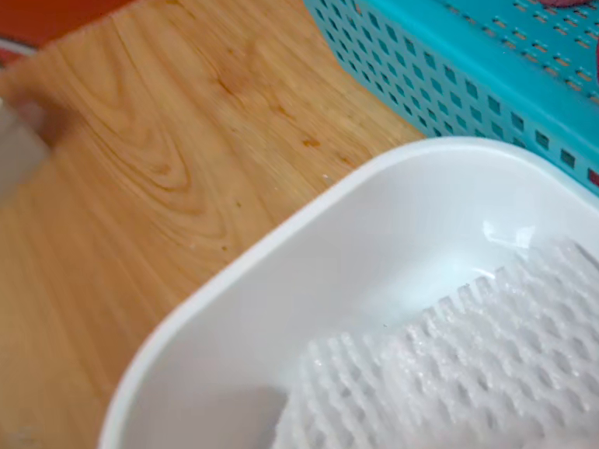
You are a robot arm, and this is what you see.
**Question:** Relative to the camera, is the surface at x=190, y=433 farther off than the surface at x=471, y=128? Write 1 for yes and 0 for no.
**Answer:** 0

**Question:** How far from the surface at x=57, y=339 is the surface at x=471, y=128 in inches?
**Answer:** 8

**Question:** How distant is the surface at x=210, y=92 from the surface at x=190, y=433 in inches?
**Answer:** 8

**Question:** Judging by depth only, is the surface at x=57, y=339 nearer to the viewer than the surface at x=210, y=92? Write 1 for yes and 0 for no.
**Answer:** 1

**Question:** Say which is nearer to the lens: the surface at x=76, y=268 or the surface at x=480, y=112.
**Answer:** surface at x=480, y=112

**Question:** From the camera's point of view, is the surface at x=172, y=221 more than 5 inches away? Write 1 for yes and 0 for no.
**Answer:** 1

**Question:** How far is the surface at x=76, y=268 to the surface at x=480, y=112 in inches?
**Answer:** 8

